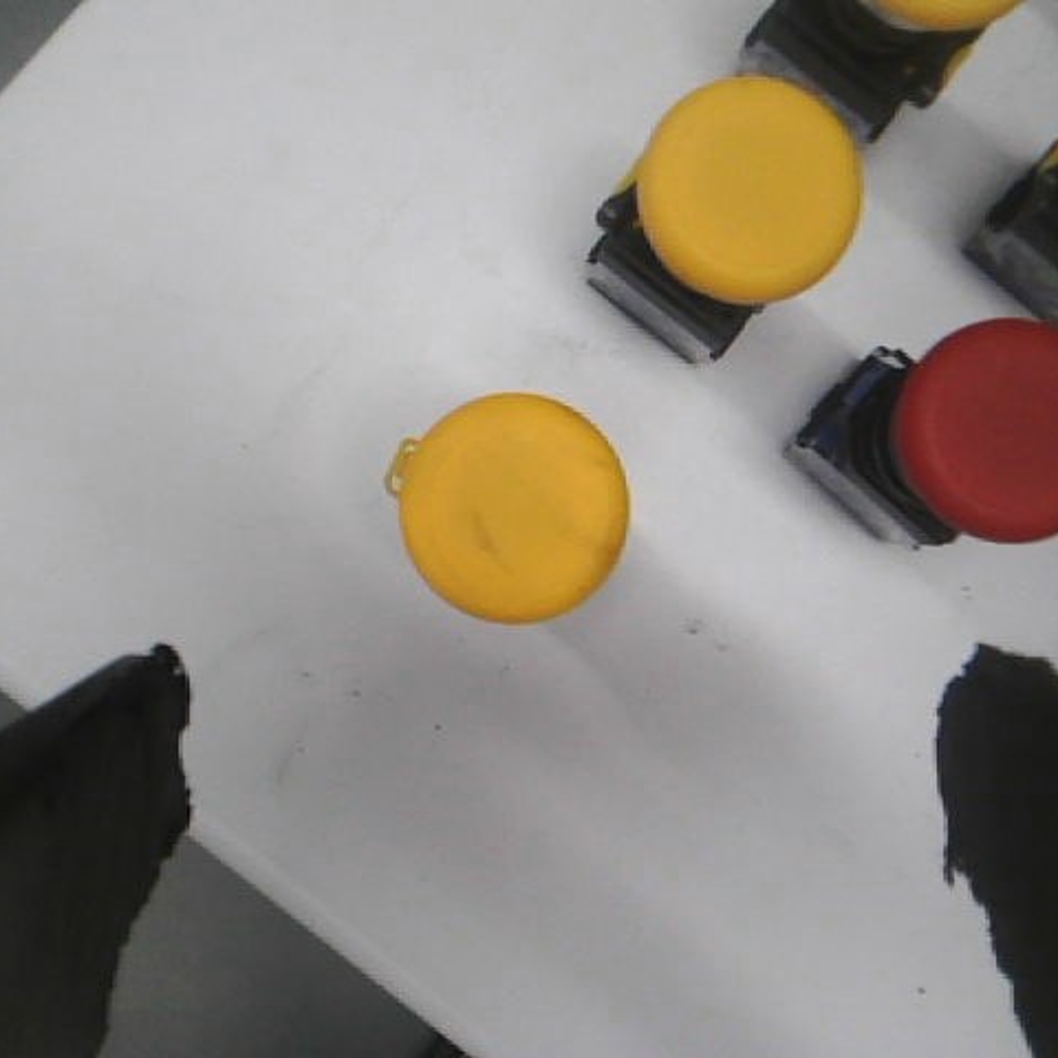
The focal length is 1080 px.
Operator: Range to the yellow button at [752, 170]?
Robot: 18.0 cm.
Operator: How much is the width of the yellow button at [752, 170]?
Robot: 3.7 cm.
